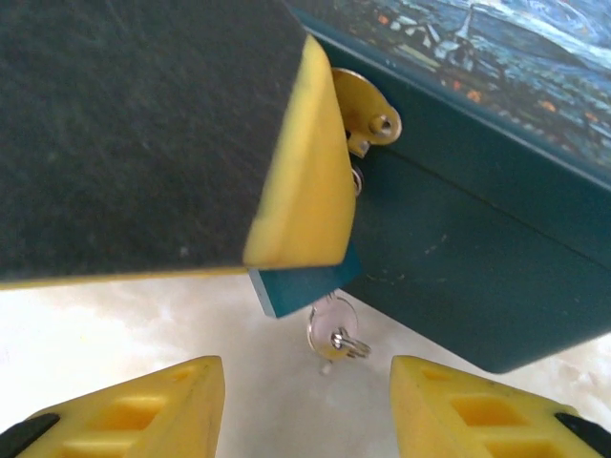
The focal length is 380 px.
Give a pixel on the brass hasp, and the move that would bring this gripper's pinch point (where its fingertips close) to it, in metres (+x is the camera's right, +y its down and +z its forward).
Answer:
[368, 106], offset (0.012, -0.061, -0.017)

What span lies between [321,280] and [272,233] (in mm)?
33

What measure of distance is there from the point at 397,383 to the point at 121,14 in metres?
0.087

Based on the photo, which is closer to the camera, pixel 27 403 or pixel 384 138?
pixel 384 138

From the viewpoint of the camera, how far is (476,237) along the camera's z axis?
9.1 cm

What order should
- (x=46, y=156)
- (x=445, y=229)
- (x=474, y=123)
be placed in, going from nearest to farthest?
(x=46, y=156)
(x=474, y=123)
(x=445, y=229)

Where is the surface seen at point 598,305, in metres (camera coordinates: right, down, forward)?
(0.068, 0.017, 0.087)

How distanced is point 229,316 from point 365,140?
9.3cm

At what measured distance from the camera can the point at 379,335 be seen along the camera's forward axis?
15.3cm

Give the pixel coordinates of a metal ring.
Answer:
(335, 336)

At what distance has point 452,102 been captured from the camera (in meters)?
0.070

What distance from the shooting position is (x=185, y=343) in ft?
0.457

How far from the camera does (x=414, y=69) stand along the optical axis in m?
0.072

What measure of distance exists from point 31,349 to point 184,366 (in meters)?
0.084

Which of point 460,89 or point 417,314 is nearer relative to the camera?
point 460,89

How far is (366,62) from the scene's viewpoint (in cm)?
7.2

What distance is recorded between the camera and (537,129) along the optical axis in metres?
0.071

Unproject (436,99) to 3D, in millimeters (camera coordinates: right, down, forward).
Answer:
(25, -25, 71)

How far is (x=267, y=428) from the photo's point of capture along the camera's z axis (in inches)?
5.27
